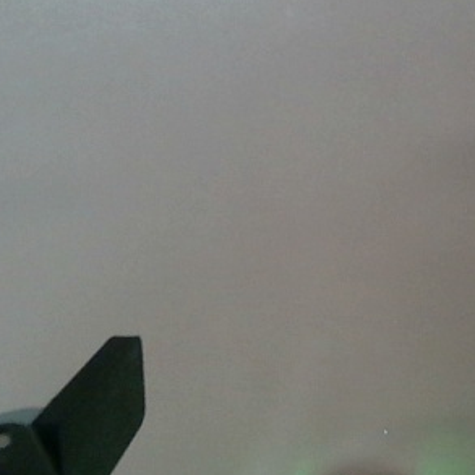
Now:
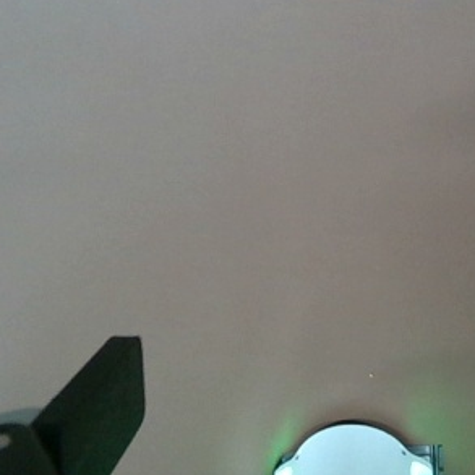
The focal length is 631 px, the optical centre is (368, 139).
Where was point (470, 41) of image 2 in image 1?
out of view
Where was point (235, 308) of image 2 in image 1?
[250, 358]
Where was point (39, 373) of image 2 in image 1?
hidden
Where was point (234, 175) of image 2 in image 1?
[255, 224]
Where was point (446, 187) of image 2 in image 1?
[466, 240]
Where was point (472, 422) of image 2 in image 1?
out of view
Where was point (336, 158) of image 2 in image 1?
[357, 209]
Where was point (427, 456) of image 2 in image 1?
out of view
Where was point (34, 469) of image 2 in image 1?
on the gripper
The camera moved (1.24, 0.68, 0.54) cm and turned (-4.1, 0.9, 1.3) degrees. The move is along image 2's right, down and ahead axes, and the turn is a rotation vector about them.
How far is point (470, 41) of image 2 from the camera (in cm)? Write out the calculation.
In image 1: out of view, so can't triangulate
Estimated depth ≈ 59.3 cm
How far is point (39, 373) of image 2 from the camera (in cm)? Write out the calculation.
In image 1: hidden, so can't triangulate
Estimated depth ≈ 71.7 cm
